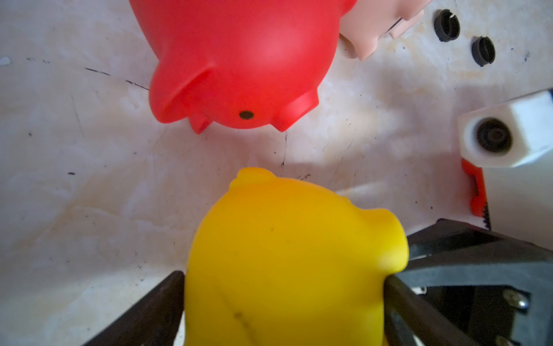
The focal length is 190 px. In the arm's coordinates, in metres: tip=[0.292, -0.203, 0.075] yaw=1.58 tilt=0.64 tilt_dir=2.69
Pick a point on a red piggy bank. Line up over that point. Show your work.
Red piggy bank: at (244, 54)
Going straight down, the gripper lands at: (278, 281)
Error right in the picture ≈ -0.021 m
Error up in the picture ≈ 0.091 m
Picture right, in the arm's axes = (cos(yaw), sin(yaw)) = (cos(1.58), sin(1.58)) = (-0.009, 1.000)
Picture up, in the arm's axes = (-sin(yaw), cos(yaw)) = (-1.000, -0.009)
Move = error right × picture right + error up × picture up = -0.021 × (-0.009, 1.000) + 0.091 × (-1.000, -0.009) = (-0.091, -0.022) m
New position = tip + move = (0.292, -0.203) + (-0.091, -0.022) = (0.201, -0.225) m
Length of the move = √((-0.091)² + (-0.022)²) = 0.094 m
Lined up before the move (within 0.02 m)? 0.094 ≥ 0.02, so no
